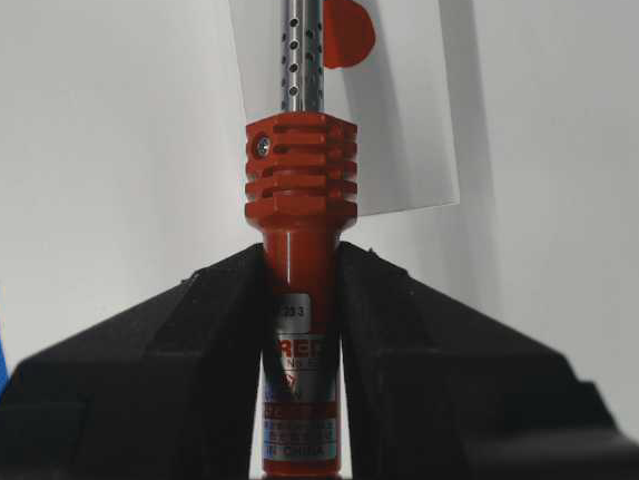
Q: Checking: how far is the surface at (209, 85) from my camera right now (centimeters)? Just the number.
A: 21.1
Q: From the camera's point of view, is the surface at (574, 208) or the iron at pixel (300, 199) farther away?
A: surface at (574, 208)
Q: How much distance separates the camera from the surface at (147, 231) (centimeters)? Just the number.
A: 21.4
Q: which is nearer, the surface at (180, 361) or the surface at (632, 197)
A: surface at (180, 361)
Q: Find the depth of the surface at (414, 208). In centimeters, please. Just the number.
A: 20.1
Q: Say the depth of the surface at (408, 221). In centimeters, please. Just the number.
A: 21.7
